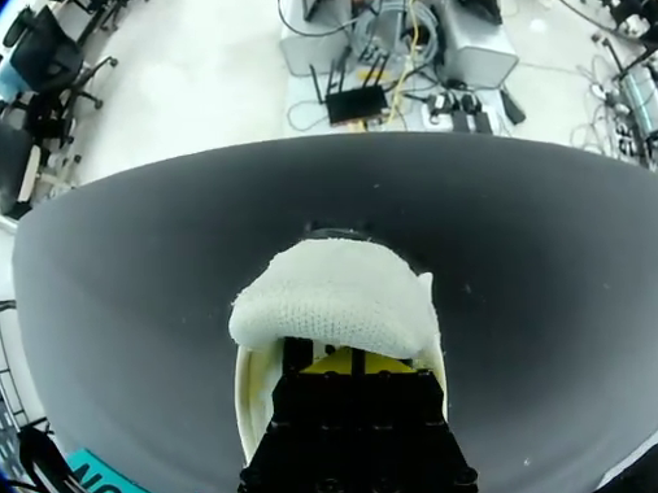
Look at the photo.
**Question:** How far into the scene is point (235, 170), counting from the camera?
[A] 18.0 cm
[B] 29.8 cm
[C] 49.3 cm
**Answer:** [A]

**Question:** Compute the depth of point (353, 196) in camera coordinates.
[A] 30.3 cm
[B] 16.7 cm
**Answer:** [B]

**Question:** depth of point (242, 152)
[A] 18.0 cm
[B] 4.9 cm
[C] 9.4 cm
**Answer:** [A]

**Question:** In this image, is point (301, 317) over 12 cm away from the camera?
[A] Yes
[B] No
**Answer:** [B]

